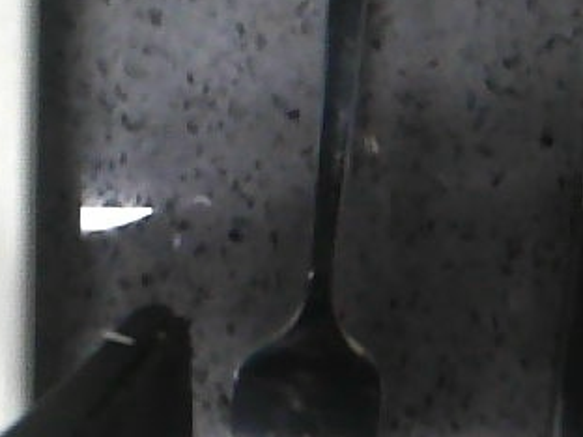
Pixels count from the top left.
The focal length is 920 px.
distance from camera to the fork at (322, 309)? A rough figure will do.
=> 0.16 m
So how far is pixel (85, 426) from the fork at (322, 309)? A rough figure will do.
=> 0.07 m
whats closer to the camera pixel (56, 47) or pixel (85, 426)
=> Pixel (85, 426)
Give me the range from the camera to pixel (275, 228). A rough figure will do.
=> 0.16 m
